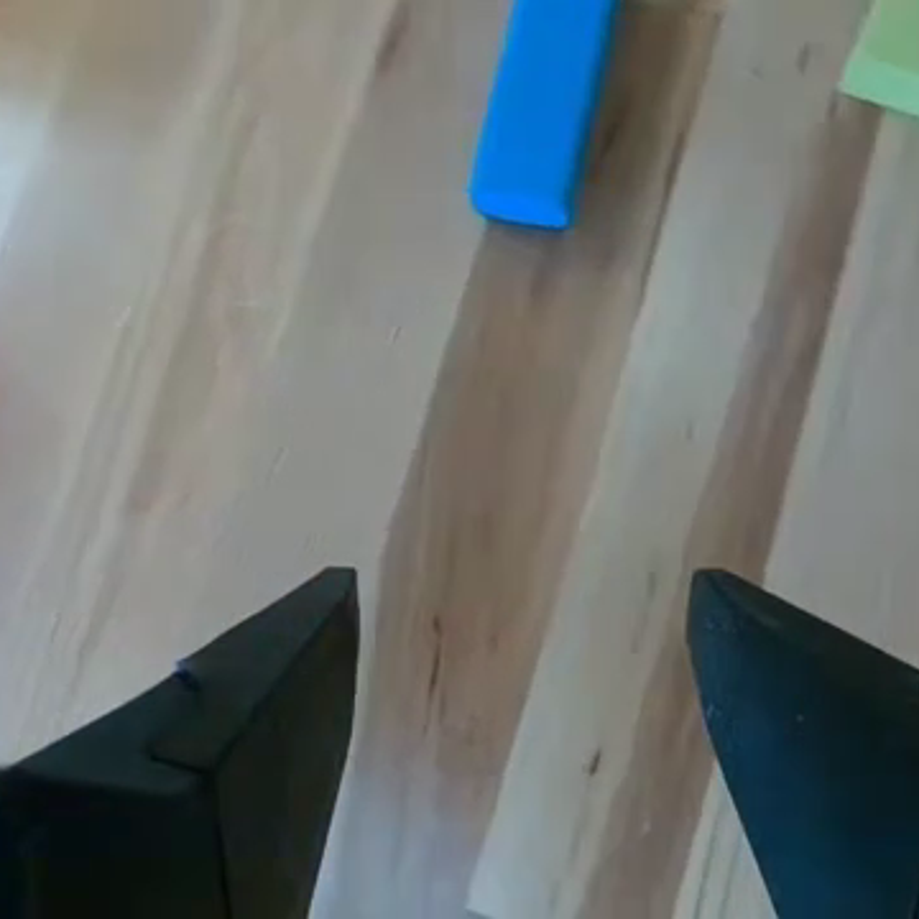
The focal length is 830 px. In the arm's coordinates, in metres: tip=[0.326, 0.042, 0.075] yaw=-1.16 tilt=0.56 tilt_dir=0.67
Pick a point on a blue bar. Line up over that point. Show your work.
Blue bar: at (550, 72)
Where the gripper would land: (569, 618)
Gap right in the image: about 0.001 m
Gap up in the image: about 0.132 m
Image right, in the arm's axes = (cos(yaw), sin(yaw)) = (cos(-1.16), sin(-1.16)) = (0.399, -0.917)
Image up, in the arm's axes = (-sin(yaw), cos(yaw)) = (0.917, 0.399)
Move = gap right * image right + gap up * image up = 0.001 * (0.399, -0.917) + 0.132 * (0.917, 0.399) = (0.121, 0.052) m
Goal = tip + move = (0.326, 0.042) + (0.121, 0.052) = (0.447, 0.094) m
Length of the move = sqrt(0.121^2 + 0.052^2) = 0.132 m
Lined up before the move (within 0.02 m)? 0.132 >= 0.02, so no
